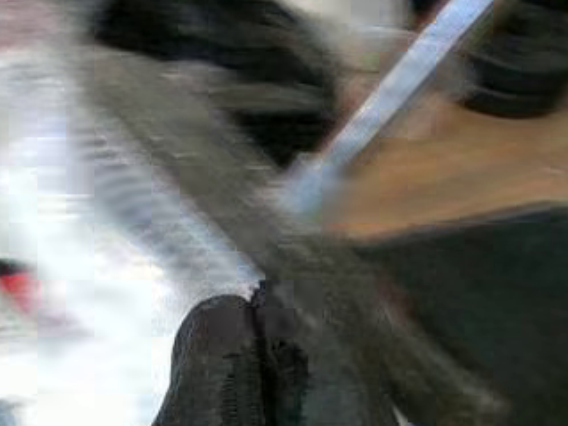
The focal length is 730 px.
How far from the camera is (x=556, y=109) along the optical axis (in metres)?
0.934

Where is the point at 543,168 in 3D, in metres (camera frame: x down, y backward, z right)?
(-0.052, -0.854, 0.295)

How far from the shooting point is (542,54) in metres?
0.895

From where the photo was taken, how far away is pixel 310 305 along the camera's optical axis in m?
0.084

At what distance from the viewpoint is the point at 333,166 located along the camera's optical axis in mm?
329

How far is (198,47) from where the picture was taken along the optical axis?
56.9 centimetres

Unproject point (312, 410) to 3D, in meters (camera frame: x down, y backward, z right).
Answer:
(0.018, -0.069, 0.003)

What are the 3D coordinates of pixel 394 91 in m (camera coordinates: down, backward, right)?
(-0.054, -0.323, 0.048)

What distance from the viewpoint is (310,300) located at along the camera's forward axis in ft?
0.279

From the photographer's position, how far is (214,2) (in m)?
0.566

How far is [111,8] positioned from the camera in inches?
23.49

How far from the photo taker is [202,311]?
0.093 m
